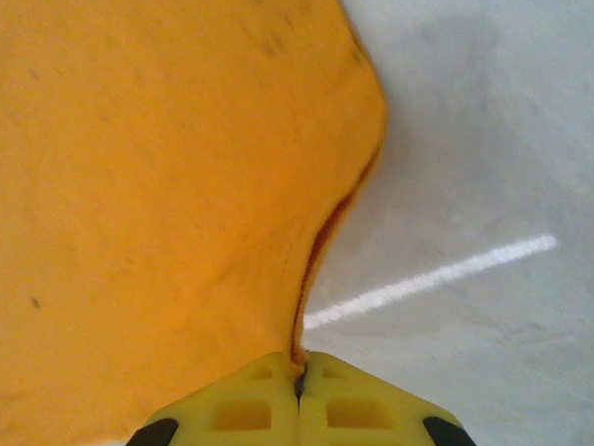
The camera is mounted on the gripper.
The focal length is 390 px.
camera-to-spot at pixel x=506, y=12 distance (mm)	114
the spot at pixel x=211, y=215 depth (mm)	170
the spot at pixel x=205, y=378 depth estimate (mm)	207
